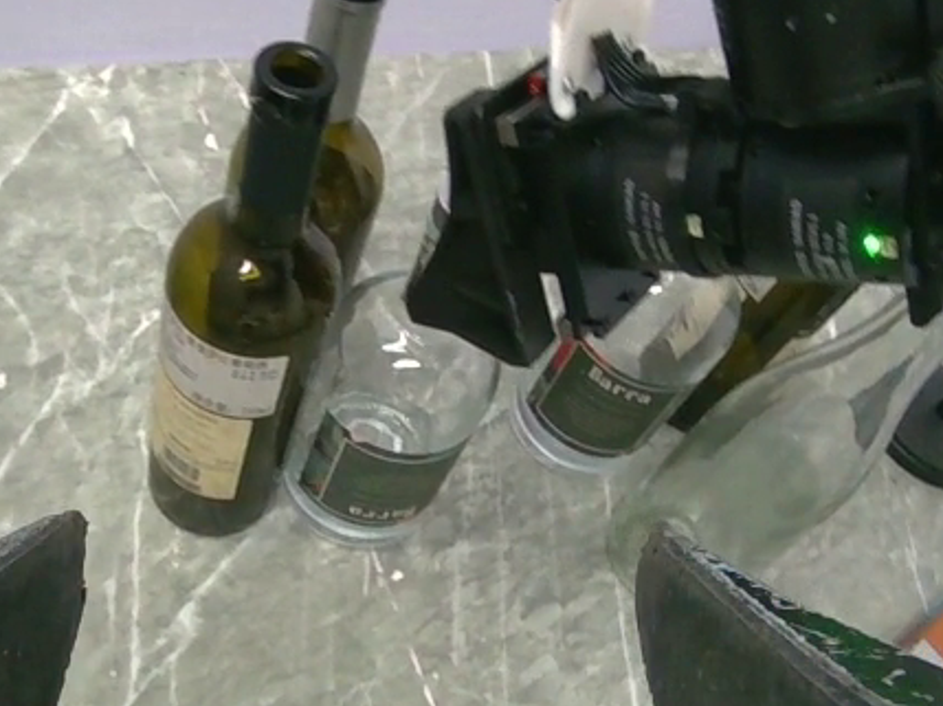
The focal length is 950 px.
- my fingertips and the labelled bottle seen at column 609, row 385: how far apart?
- approximately 412 mm
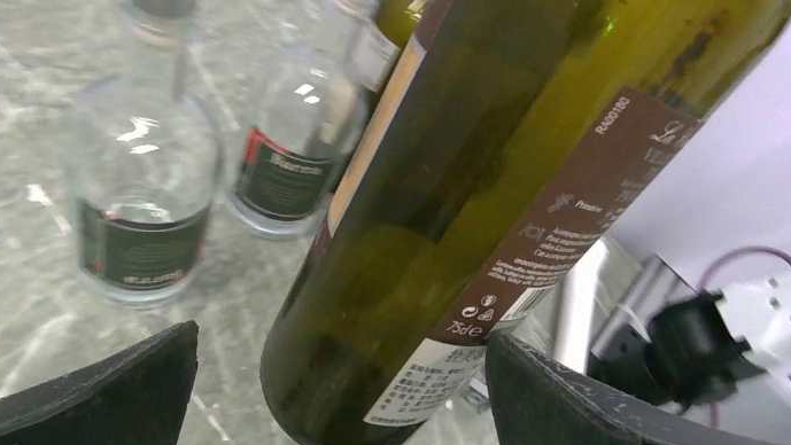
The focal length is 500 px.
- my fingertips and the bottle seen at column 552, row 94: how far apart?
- approximately 86 mm
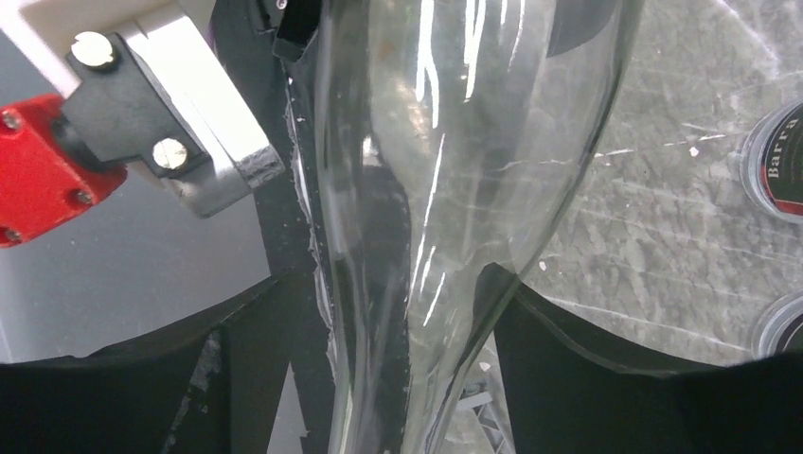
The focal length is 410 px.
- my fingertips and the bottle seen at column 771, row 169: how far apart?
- approximately 274 mm
